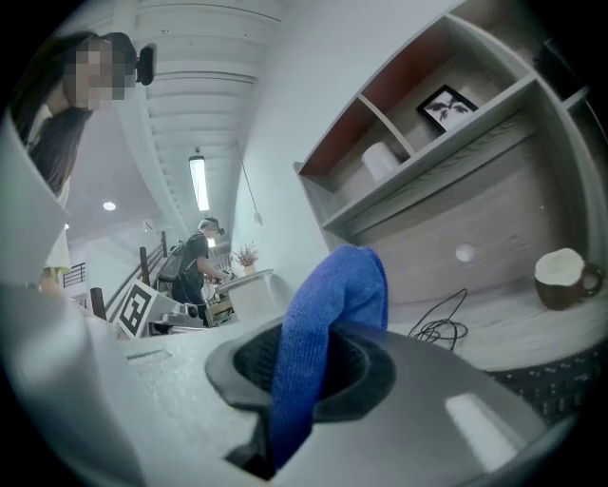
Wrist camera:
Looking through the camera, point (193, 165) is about 138 centimeters away.
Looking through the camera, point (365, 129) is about 36 centimeters away.
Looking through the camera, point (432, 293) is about 32 centimeters away.
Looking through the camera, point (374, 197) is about 33 centimeters away.
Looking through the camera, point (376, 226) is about 44 centimeters away.
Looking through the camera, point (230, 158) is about 194 centimeters away.
